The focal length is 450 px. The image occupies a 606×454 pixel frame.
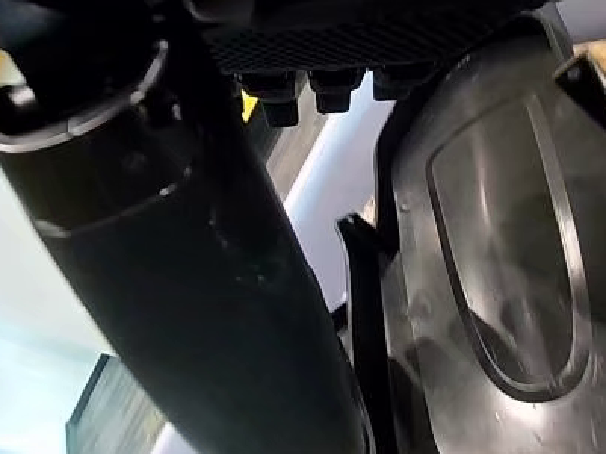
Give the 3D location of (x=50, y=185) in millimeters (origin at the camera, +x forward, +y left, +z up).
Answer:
(51, 28, 5)

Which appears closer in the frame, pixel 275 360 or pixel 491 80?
pixel 275 360

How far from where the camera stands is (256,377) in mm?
69

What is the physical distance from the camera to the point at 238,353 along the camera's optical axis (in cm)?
6.6

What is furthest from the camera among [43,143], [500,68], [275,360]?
[500,68]

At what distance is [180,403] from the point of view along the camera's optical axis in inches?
2.70

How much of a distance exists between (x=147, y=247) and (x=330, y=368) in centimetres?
3.9

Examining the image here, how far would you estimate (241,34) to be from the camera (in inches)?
2.45

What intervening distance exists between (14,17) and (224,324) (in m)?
0.044

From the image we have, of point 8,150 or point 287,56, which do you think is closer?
point 8,150

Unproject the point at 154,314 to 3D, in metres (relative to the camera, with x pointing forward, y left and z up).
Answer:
(0.060, 0.020, -0.011)

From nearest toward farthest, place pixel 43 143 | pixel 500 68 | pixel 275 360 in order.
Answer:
pixel 43 143
pixel 275 360
pixel 500 68

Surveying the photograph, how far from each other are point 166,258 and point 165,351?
15 mm

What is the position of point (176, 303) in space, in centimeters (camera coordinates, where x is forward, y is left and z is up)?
(5.9, 1.7, -1.0)

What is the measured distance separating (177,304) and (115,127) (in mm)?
24

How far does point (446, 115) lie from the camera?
0.254 m

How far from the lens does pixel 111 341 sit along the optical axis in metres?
0.063

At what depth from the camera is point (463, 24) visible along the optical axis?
6.3 centimetres

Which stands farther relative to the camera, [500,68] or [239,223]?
[500,68]

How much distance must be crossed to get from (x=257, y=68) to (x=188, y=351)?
0.151 feet

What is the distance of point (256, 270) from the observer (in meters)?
0.062

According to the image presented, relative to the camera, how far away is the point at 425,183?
25.1cm
